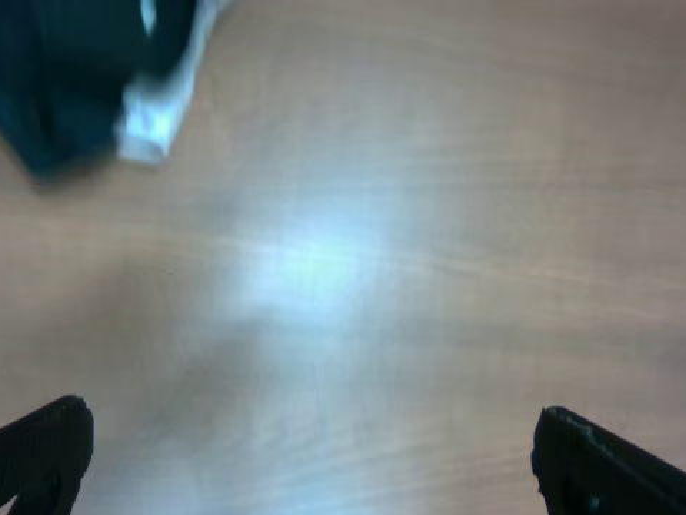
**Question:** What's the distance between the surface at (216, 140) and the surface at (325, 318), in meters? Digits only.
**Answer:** 0.183

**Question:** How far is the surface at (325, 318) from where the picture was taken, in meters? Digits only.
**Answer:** 0.412

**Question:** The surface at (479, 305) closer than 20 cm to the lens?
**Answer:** no

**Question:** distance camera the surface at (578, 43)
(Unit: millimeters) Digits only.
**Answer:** 502

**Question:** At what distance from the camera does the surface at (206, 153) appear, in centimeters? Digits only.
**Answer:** 39.8

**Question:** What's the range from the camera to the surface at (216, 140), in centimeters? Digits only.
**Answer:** 40.1

